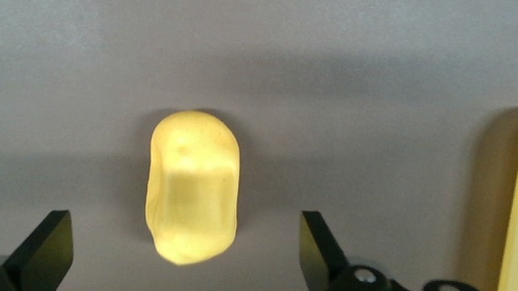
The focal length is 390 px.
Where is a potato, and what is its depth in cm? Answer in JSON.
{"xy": [193, 185], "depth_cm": 20.6}
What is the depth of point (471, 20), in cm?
25.9
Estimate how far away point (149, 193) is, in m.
0.223
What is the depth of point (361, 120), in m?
0.262
